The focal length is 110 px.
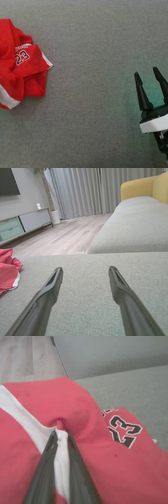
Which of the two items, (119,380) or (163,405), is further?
(119,380)

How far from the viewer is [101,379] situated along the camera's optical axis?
29.4cm

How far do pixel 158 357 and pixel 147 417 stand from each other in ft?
1.45

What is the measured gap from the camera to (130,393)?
257mm

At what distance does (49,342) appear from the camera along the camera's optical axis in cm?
141.0

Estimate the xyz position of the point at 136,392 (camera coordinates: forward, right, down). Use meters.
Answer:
(0.260, 0.106, -0.055)

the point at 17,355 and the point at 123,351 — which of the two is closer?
the point at 123,351

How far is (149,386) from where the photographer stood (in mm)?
277

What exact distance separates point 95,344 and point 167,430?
46.8 cm

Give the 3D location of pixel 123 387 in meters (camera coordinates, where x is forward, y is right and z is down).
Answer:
(0.271, 0.084, -0.070)

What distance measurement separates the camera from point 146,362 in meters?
0.51

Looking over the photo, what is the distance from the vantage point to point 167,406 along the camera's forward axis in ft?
0.78

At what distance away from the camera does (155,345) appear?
522 mm

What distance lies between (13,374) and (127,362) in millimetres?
949

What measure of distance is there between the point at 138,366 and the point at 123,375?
0.25m

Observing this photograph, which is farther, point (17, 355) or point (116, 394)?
point (17, 355)

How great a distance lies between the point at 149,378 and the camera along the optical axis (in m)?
0.30

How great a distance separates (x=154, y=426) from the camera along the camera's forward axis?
20.4cm

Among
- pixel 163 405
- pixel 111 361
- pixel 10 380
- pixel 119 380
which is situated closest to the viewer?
pixel 163 405

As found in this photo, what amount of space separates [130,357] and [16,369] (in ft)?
3.27

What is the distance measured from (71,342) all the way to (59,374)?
13.58 inches

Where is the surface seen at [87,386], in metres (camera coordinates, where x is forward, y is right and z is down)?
(0.272, 0.008, -0.077)

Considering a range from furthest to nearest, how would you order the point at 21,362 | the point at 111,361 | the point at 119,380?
the point at 21,362, the point at 111,361, the point at 119,380
